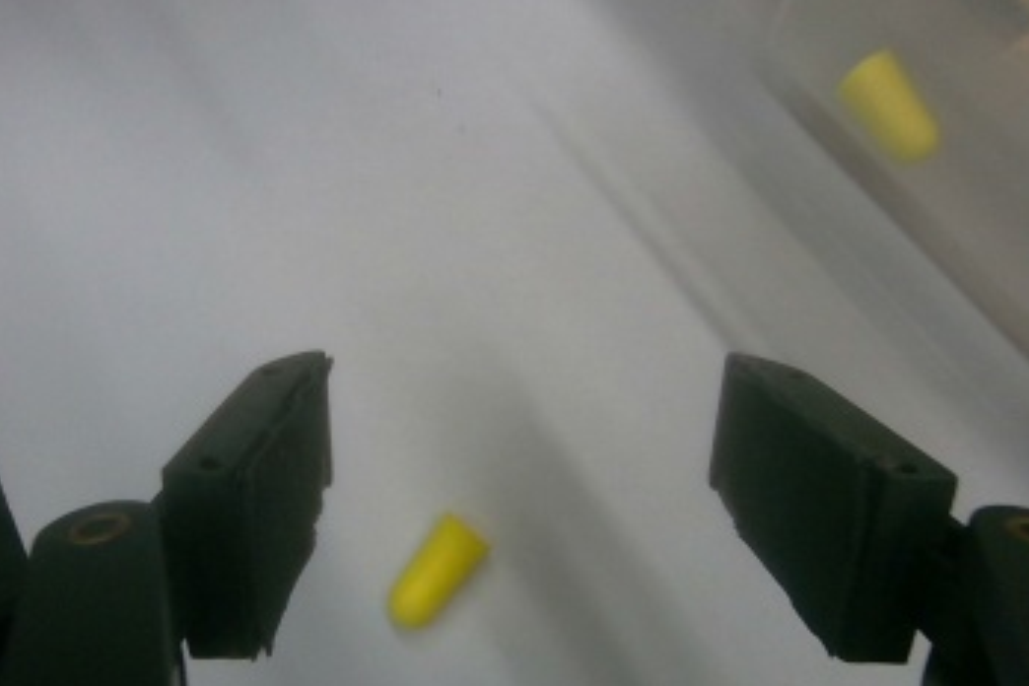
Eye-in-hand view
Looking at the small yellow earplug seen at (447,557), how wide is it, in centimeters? 1
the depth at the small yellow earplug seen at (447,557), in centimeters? 14
